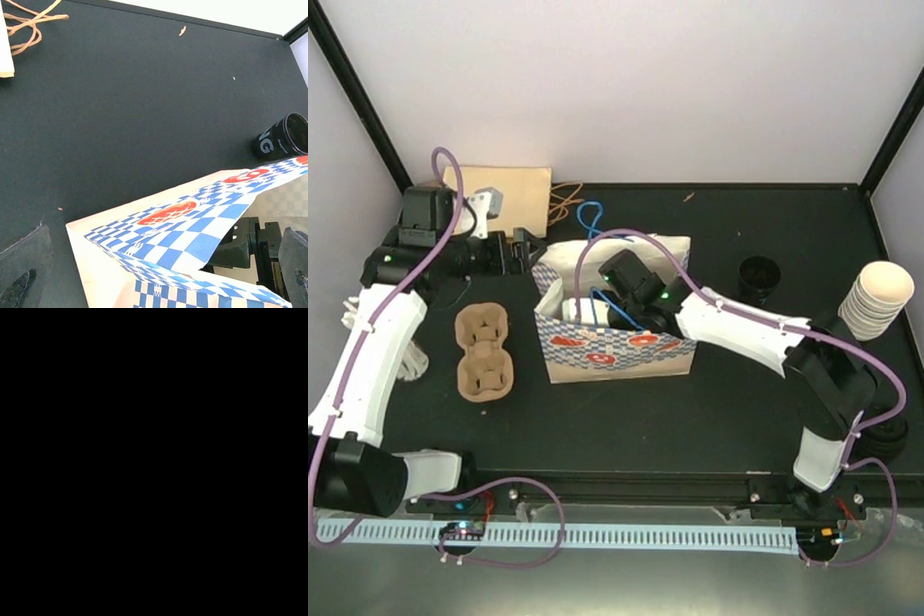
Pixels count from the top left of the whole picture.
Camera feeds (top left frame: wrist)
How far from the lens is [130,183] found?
15.60 inches

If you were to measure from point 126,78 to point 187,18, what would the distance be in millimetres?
261

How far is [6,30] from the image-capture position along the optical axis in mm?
362

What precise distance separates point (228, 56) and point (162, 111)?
27.1 cm

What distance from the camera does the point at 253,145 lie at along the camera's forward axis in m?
0.54

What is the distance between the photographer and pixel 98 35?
1.507ft

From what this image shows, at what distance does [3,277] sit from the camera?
7.0cm

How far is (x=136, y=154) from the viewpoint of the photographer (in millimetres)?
416

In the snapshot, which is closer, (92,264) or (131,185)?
(92,264)

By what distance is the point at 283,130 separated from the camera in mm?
462

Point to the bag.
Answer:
(183, 221)

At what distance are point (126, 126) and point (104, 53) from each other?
14.1cm

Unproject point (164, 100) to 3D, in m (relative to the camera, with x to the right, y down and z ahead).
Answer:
(0.019, -0.101, 0.478)

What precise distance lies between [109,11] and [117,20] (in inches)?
0.86

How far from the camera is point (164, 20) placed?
0.55 meters

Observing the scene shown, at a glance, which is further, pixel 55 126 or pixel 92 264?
pixel 55 126

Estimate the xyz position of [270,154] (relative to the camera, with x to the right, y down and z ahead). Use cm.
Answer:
(24.1, 0.2, 50.6)

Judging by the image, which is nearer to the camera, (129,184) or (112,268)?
(112,268)
